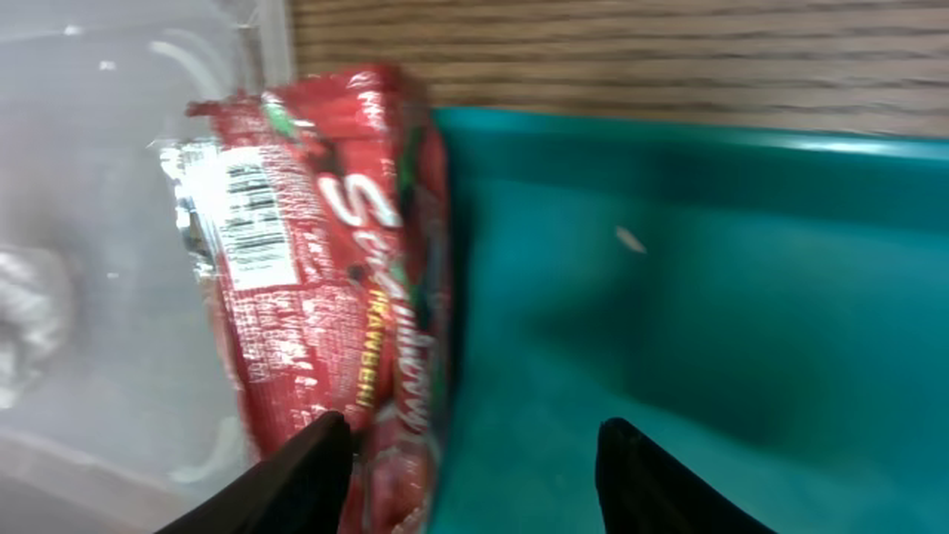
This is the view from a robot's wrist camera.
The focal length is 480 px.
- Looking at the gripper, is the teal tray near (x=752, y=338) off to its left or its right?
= right
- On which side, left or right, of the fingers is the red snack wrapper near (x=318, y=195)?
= left
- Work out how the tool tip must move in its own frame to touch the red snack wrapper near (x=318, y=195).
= left: 1.2 inches, up: 1.7 inches, forward: 0.8 inches
